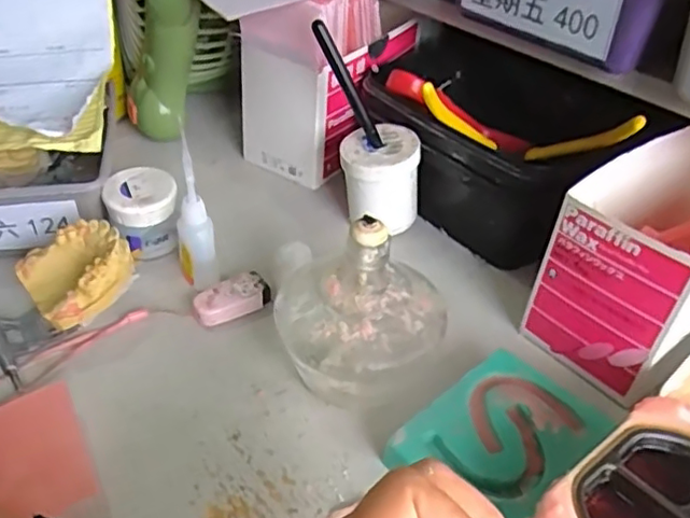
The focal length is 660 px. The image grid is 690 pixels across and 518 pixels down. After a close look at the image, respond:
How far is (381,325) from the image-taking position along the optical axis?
1.127ft

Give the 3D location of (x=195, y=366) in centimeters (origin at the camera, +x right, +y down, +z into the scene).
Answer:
(-9.2, 6.6, 38.8)

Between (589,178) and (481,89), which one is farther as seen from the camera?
(481,89)

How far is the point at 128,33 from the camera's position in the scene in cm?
60.7

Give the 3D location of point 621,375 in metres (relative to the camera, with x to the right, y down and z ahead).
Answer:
(0.156, 0.068, 0.393)

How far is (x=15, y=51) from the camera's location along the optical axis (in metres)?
0.497

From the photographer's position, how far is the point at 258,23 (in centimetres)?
48.9

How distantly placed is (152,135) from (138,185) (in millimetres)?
171

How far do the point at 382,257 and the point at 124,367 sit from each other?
0.562 feet

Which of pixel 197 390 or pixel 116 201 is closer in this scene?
pixel 197 390

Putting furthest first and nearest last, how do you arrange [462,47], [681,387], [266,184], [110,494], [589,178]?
1. [462,47]
2. [266,184]
3. [589,178]
4. [681,387]
5. [110,494]

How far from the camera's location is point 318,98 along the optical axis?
51.5 centimetres

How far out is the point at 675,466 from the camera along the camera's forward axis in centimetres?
31.4

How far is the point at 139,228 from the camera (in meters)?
0.437

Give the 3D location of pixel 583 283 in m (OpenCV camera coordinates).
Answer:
(0.135, 0.015, 0.396)

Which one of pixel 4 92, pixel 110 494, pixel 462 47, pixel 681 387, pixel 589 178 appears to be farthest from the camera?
pixel 462 47

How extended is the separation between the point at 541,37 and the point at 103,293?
0.336 m

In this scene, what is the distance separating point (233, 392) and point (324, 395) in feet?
0.176

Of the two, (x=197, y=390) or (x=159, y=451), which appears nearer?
(x=159, y=451)

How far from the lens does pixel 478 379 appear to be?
1.243ft

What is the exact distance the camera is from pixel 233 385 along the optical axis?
1.247 ft

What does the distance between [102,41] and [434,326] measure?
0.346 m

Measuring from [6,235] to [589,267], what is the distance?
373 mm
